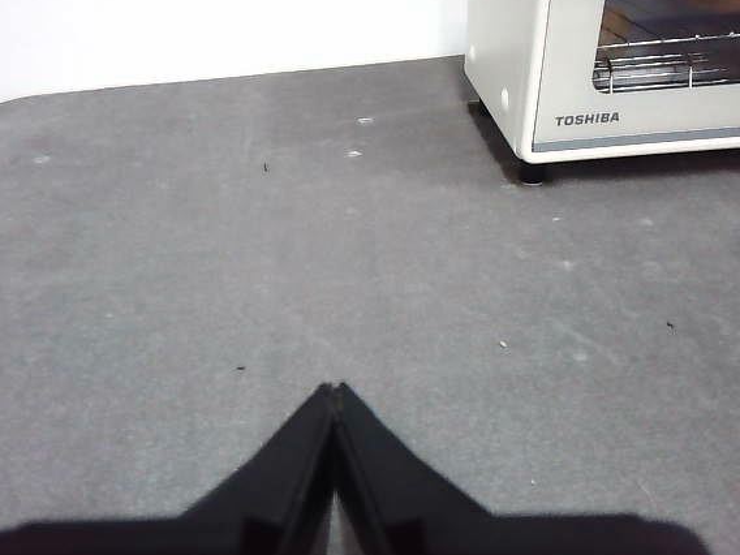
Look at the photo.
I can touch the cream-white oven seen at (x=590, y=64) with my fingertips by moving sixteen centimetres right, seven centimetres up and twenty-nine centimetres forward.
